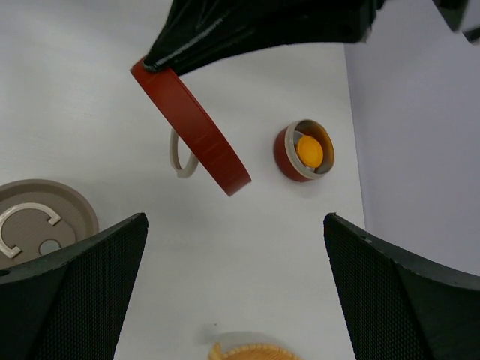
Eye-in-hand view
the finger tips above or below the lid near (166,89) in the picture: Below.
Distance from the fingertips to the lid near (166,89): 8.4 cm.
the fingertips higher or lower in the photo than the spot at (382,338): Higher.
